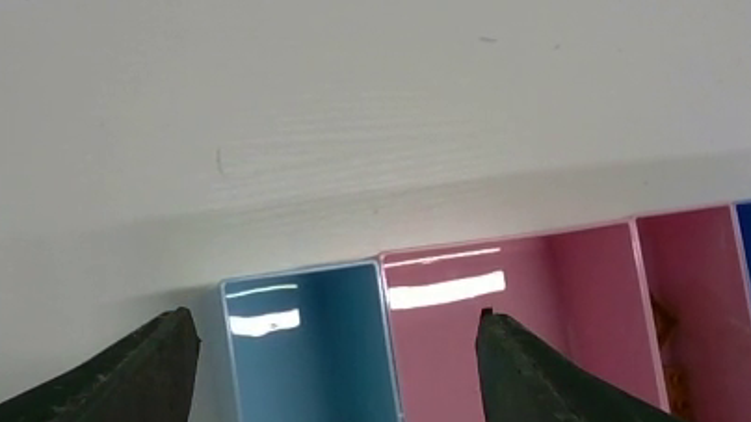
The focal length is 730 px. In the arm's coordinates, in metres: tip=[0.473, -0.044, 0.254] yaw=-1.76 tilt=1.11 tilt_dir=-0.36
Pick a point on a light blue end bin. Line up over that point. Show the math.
Light blue end bin: at (315, 400)
Spot straight below the gripper: (196, 365)
Offset right in the image ≈ 0.063 m
Offset up in the image ≈ -0.019 m
Image right, in the arm's axes = (cos(yaw), sin(yaw)) = (cos(-1.76), sin(-1.76)) = (-0.188, -0.982)
Image up, in the arm's axes = (-sin(yaw), cos(yaw)) = (0.982, -0.188)
Move = offset right × image right + offset up × image up = 0.063 × (-0.188, -0.982) + (-0.019) × (0.982, -0.188) = (-0.031, -0.058) m
Goal = tip + move = (0.473, -0.044) + (-0.031, -0.058) = (0.442, -0.102) m
Distance to move = √((-0.031)² + (-0.058)²) = 0.066 m
Lined up before the move (within 0.02 m)? 0.066 ≥ 0.02, so no
